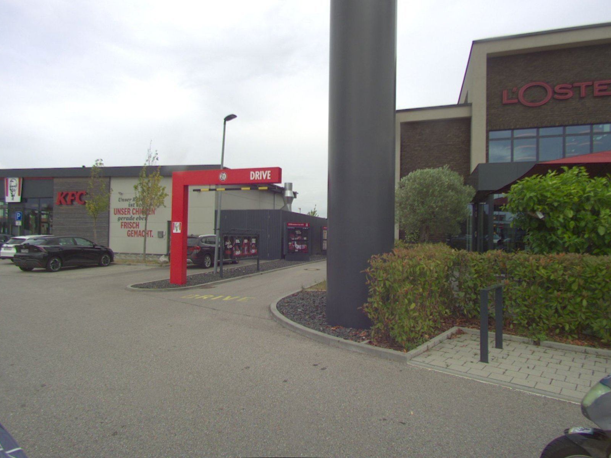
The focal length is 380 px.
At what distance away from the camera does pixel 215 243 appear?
14.7m

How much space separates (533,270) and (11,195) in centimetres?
3568

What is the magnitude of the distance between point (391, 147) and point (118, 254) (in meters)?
19.1

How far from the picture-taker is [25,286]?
11.3 meters

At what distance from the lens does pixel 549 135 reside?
16337 mm

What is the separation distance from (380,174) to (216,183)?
18.0 ft

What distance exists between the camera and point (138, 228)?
84.4 feet

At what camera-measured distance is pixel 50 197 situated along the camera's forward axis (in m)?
28.1

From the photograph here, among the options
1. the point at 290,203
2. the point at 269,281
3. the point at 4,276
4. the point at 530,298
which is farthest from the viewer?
the point at 290,203

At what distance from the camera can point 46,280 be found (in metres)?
12.7

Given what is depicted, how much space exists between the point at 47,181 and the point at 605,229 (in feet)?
108

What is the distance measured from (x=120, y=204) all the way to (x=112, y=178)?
1947 mm

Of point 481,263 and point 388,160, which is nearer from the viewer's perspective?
point 481,263

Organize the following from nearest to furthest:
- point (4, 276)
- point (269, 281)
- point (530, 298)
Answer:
point (530, 298)
point (269, 281)
point (4, 276)

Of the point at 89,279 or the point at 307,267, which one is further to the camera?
the point at 307,267

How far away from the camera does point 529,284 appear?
569 cm

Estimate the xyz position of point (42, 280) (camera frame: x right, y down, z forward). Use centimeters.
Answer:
(-918, 174, 1283)

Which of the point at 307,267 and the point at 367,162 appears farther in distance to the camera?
the point at 307,267

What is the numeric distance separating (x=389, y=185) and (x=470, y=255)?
1.66 m

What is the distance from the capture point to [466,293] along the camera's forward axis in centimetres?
624

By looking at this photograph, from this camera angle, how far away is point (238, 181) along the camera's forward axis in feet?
33.8

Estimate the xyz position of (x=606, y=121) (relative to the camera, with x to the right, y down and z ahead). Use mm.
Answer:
(11922, -4139, 15772)

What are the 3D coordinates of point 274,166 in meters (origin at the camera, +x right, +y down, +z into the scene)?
(-0.83, -1.61, 10.05)
